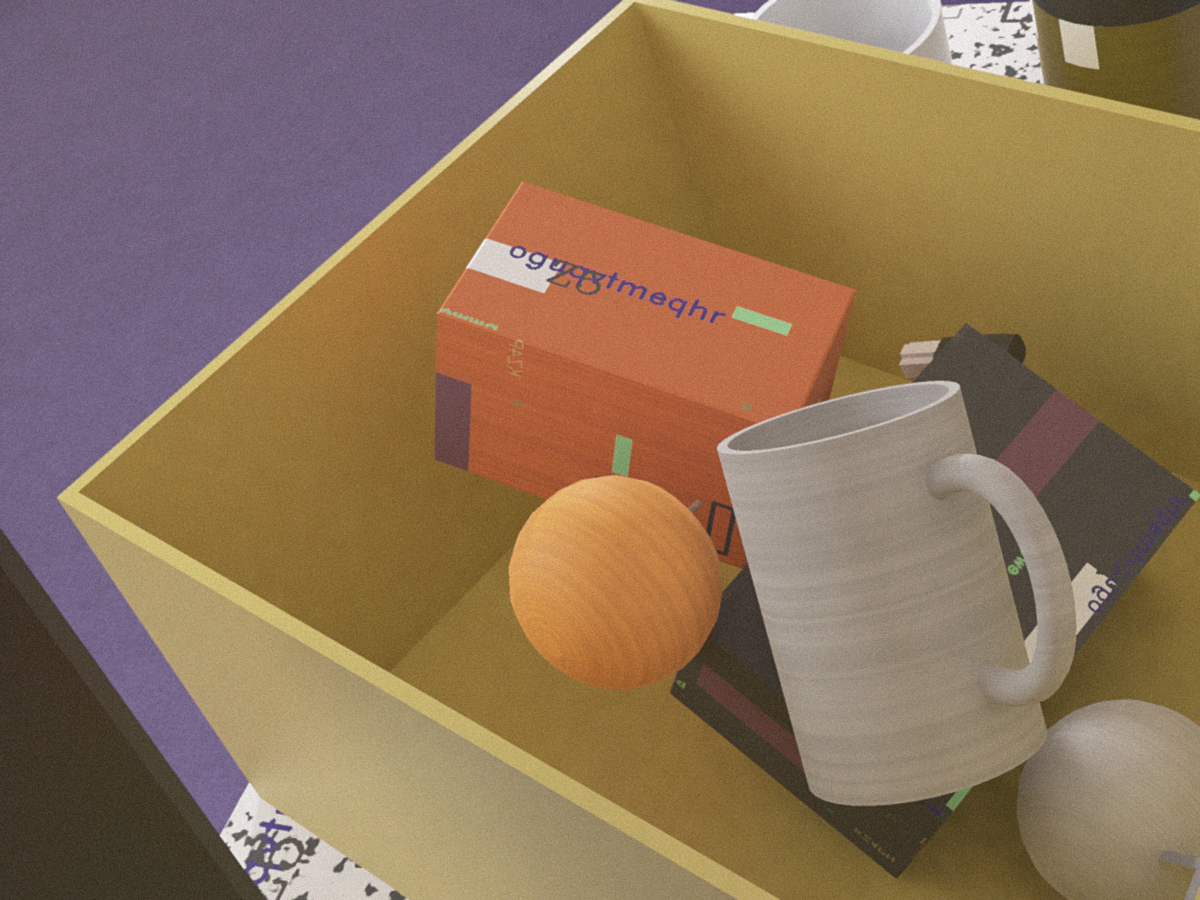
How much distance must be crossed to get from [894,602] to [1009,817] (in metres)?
0.158

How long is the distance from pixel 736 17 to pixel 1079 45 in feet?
0.412

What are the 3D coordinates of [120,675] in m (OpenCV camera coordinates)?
(-0.493, 0.232, 2.061)

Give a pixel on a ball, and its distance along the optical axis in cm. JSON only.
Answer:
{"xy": [1113, 801], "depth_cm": 58.8}

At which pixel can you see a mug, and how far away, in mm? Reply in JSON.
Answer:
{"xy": [898, 593], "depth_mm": 543}

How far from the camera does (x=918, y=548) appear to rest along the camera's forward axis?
0.543 m

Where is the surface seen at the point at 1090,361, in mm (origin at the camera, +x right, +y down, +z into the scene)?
(181, -33, 741)

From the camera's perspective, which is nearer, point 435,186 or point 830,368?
point 830,368

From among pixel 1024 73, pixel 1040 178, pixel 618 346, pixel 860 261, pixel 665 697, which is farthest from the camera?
pixel 1024 73

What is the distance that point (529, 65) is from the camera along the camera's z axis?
2.675m

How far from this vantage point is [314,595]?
29.65 inches

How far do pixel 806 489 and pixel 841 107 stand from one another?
9.46 inches

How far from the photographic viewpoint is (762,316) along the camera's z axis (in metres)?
0.658

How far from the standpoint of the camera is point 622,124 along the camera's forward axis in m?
0.796

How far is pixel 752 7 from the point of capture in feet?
8.594

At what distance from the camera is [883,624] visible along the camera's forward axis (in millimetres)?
545

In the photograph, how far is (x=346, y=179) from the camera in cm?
260.5

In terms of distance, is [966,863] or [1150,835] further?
[966,863]

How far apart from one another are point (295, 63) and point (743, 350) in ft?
7.621
